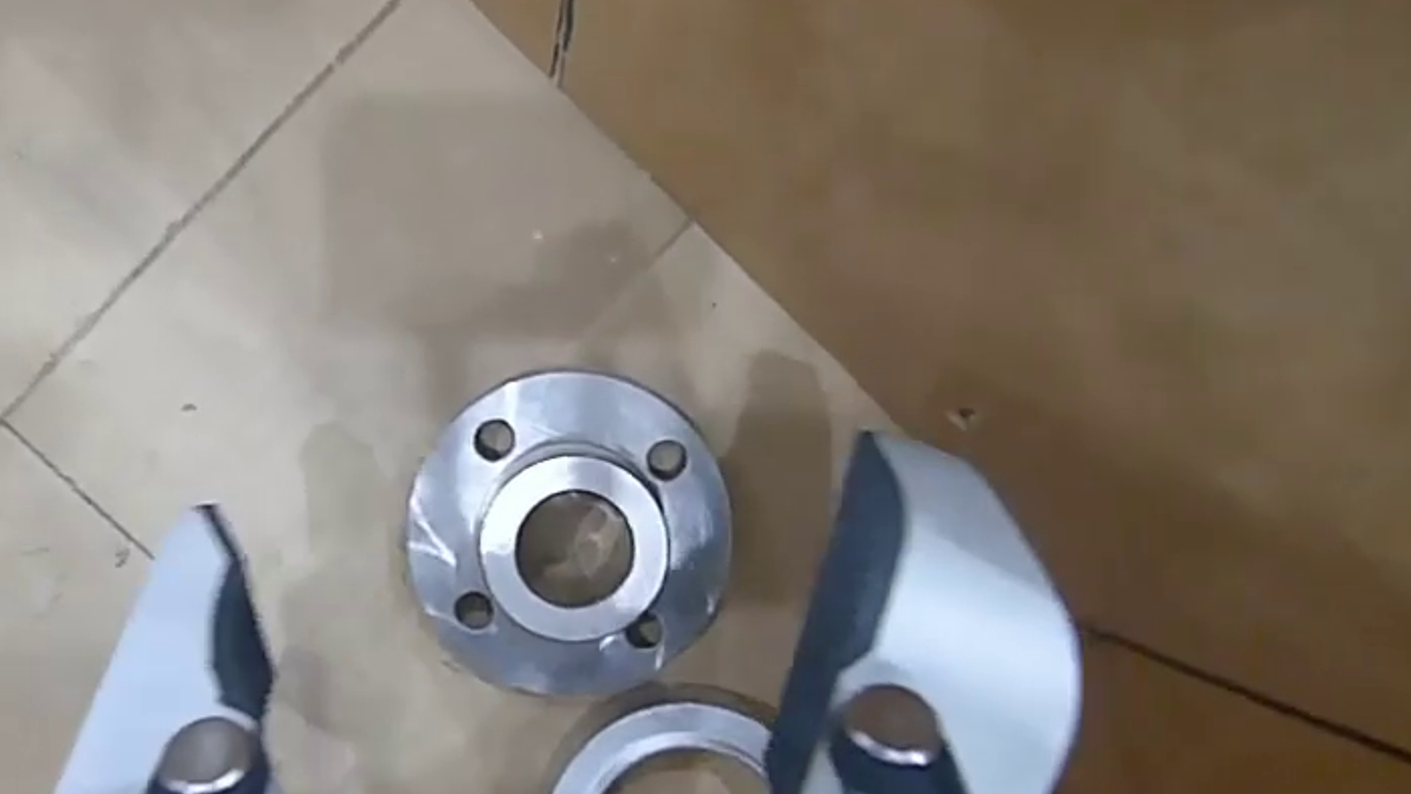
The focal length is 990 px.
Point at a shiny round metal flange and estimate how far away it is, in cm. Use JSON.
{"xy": [568, 534], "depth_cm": 18.0}
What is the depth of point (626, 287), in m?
0.177
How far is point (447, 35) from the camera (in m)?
0.172
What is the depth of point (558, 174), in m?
0.174
